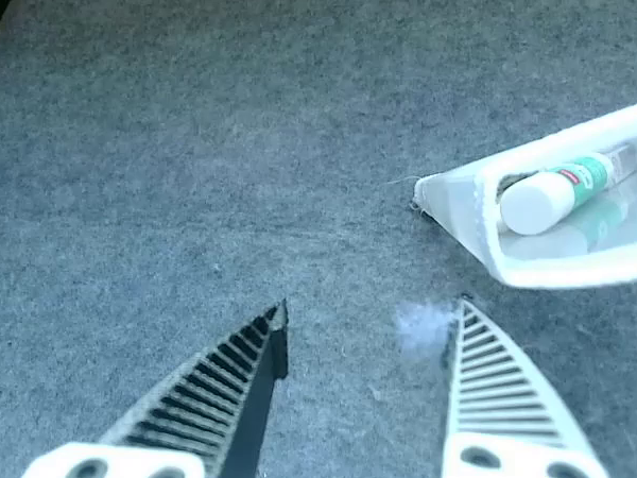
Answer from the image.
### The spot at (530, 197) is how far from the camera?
Somewhere near 164 millimetres.

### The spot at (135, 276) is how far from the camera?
Somewhere near 351 millimetres.

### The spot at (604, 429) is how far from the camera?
Somewhere near 249 millimetres.

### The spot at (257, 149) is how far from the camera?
Somewhere near 353 millimetres.

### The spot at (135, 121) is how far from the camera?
Somewhere near 393 millimetres.

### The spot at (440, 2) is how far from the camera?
Somewhere near 350 millimetres.

